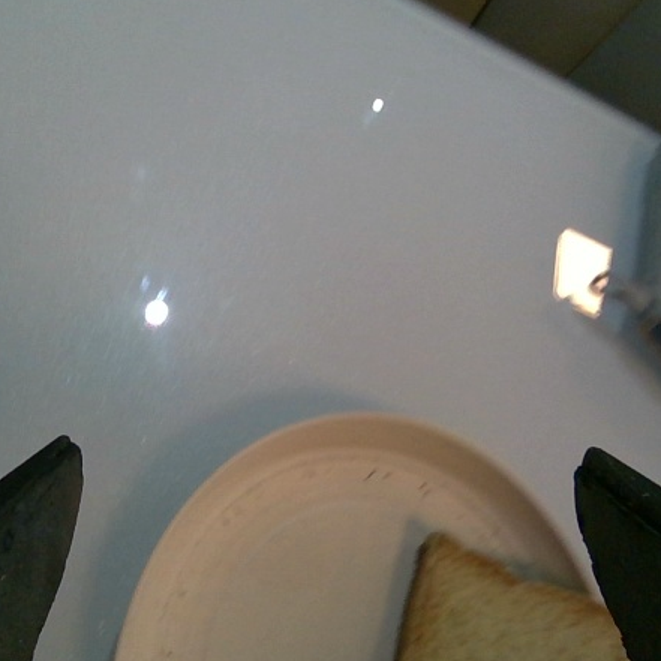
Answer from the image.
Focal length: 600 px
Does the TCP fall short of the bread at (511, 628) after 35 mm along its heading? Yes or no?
yes

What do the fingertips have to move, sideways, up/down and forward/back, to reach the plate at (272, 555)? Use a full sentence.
Along the gripper's own axes, the plate at (272, 555) is offset from the fingertips by 8 mm left, 145 mm down and 102 mm forward.

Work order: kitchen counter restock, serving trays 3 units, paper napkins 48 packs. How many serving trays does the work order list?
The work order lists 3 units of serving trays.

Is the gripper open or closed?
The gripper is open, with its two dark fingers wide apart.

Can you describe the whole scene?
A round, pinkish-beige plate with a piece of toasted bread on it sits on a shiny white surface that reflects a few bright spots of light. Two dark gripper fingers show at the left and right edges. Part of a greyish object is visible at the right edge, and the surface ends near the top right corner.

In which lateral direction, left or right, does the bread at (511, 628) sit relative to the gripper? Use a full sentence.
With the gripper as reference, the bread at (511, 628) sits to the right.

